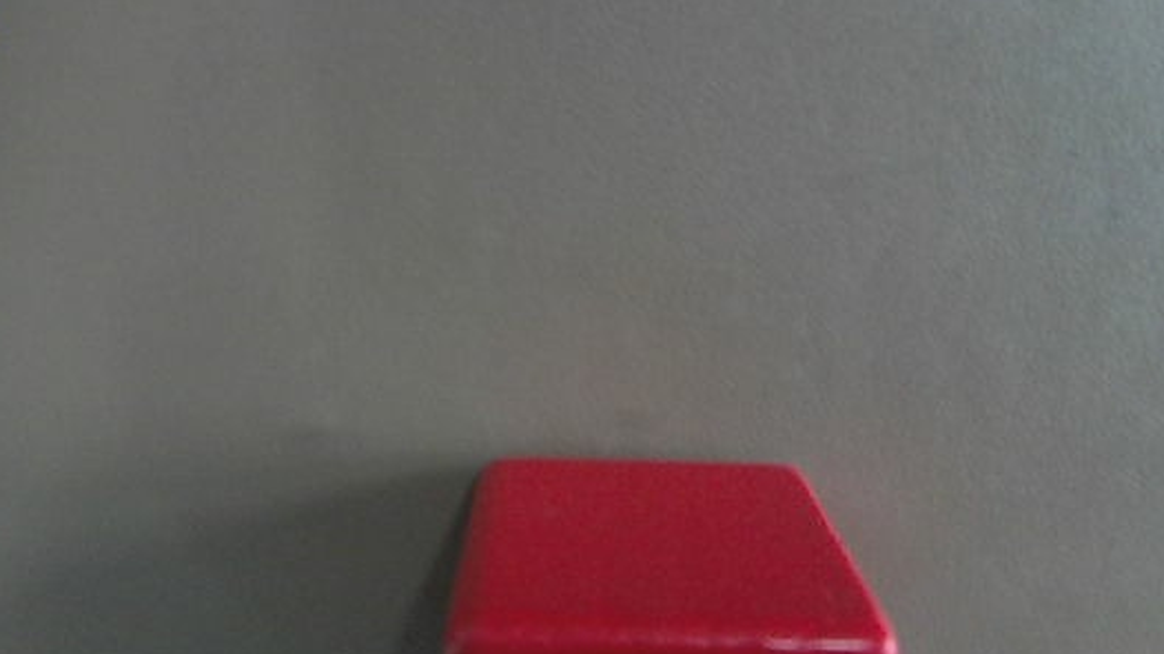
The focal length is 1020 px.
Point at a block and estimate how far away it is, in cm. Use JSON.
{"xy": [644, 599], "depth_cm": 11.9}
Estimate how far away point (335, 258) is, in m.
0.16
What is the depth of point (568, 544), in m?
0.13
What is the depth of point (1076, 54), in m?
0.15
